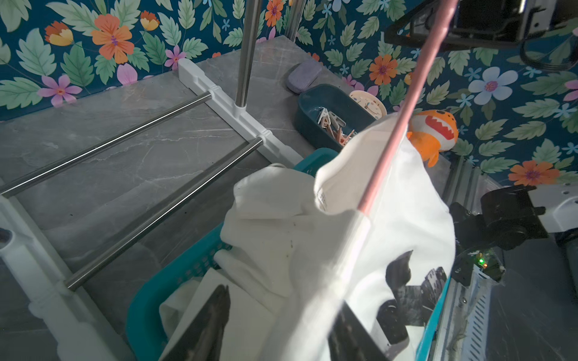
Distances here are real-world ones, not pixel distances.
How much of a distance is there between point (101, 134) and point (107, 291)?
0.264m

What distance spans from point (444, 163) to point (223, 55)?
0.735m

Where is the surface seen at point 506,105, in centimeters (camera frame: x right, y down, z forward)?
(59.9, -19.0, 53.1)

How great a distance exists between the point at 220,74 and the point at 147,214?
398 mm

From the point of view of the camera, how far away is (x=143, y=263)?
11.41 inches

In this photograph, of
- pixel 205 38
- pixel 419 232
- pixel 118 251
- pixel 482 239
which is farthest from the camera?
pixel 205 38

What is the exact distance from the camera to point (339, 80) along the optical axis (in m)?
0.689

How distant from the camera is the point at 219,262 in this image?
22.2 centimetres

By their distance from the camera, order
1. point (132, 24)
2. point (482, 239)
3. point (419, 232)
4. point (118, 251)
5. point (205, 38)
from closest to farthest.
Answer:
point (419, 232)
point (118, 251)
point (482, 239)
point (132, 24)
point (205, 38)

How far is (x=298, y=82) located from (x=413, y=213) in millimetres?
474

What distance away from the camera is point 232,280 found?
213 millimetres

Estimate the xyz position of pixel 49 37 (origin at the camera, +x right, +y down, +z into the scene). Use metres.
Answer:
(-0.387, -0.229, 0.339)

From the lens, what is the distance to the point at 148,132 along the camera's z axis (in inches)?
15.75

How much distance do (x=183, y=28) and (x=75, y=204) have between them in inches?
16.86

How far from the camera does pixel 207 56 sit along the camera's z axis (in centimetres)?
58.2

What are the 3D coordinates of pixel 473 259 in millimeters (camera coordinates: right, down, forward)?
(428, 159, 443)

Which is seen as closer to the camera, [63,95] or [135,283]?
[135,283]

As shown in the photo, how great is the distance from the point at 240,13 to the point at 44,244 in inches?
25.49

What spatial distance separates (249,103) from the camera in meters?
0.519

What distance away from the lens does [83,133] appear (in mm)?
367

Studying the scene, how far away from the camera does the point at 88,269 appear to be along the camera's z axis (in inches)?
9.64

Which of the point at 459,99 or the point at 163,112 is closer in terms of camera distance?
the point at 163,112
